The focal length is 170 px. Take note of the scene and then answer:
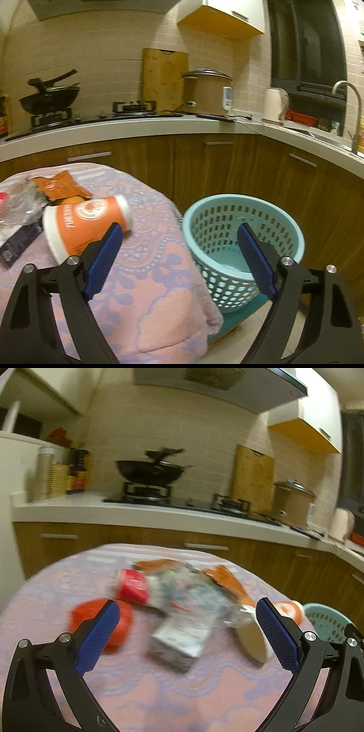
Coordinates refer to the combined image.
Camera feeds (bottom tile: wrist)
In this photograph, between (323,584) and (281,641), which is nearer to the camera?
(281,641)

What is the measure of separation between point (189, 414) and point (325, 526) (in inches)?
54.21

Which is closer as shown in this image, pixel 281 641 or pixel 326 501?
pixel 281 641

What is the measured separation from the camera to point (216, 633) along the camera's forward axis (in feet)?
0.780

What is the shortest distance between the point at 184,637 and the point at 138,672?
0.236 ft

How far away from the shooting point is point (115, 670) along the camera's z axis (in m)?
0.153

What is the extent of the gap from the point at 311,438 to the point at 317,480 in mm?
385

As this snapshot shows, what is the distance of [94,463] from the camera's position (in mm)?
852

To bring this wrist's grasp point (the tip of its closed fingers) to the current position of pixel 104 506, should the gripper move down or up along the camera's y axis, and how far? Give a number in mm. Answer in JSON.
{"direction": "up", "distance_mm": 158}

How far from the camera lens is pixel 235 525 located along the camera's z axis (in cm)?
52.7

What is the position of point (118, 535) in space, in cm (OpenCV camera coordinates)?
(-18.7, -4.3, 48.7)

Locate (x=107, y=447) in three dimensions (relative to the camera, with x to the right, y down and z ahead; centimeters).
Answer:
(-45.2, -61.9, 83.2)

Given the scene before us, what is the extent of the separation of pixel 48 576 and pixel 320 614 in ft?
2.504

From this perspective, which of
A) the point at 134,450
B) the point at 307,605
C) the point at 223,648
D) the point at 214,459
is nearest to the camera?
the point at 223,648

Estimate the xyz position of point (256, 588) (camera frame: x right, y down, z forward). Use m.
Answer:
(0.175, 0.091, 0.369)

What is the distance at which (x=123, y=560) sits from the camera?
1.269 ft

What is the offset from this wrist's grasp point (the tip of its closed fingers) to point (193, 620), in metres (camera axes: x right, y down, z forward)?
(0.010, 0.053, 0.077)

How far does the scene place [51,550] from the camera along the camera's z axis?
45.0 centimetres

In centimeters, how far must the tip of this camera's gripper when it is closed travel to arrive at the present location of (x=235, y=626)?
10.6

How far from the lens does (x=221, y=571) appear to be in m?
0.310

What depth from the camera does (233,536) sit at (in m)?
0.542

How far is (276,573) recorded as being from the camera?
0.664 meters

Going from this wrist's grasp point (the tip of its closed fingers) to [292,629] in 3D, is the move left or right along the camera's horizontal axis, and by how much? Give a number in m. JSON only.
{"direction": "right", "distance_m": 0.052}

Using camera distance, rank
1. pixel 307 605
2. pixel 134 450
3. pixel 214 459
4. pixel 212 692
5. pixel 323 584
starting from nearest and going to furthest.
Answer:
pixel 212 692 → pixel 307 605 → pixel 323 584 → pixel 134 450 → pixel 214 459

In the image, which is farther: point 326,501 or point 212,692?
point 326,501

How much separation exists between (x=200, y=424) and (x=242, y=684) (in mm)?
1199

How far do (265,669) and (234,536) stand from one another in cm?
43.4
